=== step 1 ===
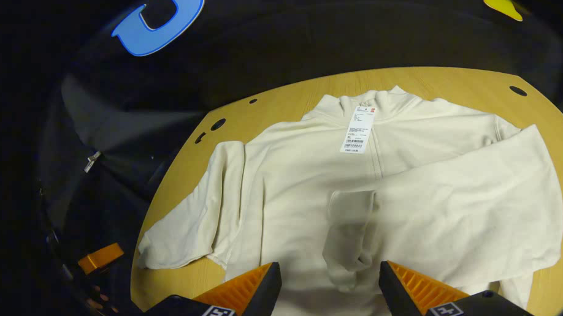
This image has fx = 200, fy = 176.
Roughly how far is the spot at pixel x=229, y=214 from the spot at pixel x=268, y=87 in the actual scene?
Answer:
45.9 centimetres
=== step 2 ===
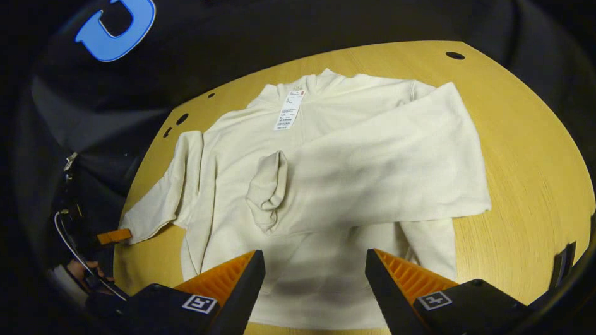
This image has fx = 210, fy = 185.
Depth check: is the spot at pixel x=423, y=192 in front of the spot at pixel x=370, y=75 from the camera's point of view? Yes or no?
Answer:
yes
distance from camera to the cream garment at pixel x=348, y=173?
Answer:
24.0 centimetres
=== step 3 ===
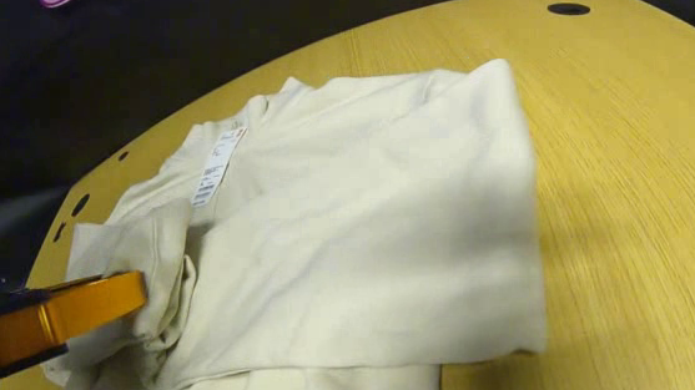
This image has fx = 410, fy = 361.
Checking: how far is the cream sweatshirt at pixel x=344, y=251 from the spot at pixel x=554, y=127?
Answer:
17.6 centimetres
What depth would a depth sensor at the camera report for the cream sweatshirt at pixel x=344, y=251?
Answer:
22.5 centimetres
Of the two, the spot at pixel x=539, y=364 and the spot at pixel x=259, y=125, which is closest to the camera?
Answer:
the spot at pixel x=539, y=364
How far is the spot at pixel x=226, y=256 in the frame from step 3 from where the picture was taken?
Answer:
29.3 centimetres
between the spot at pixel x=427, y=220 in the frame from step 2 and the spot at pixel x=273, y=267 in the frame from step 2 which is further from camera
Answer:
the spot at pixel x=273, y=267 in the frame from step 2
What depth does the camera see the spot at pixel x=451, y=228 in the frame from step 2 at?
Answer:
15.6 centimetres
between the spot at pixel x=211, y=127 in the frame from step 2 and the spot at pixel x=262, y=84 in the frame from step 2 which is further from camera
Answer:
the spot at pixel x=262, y=84 in the frame from step 2
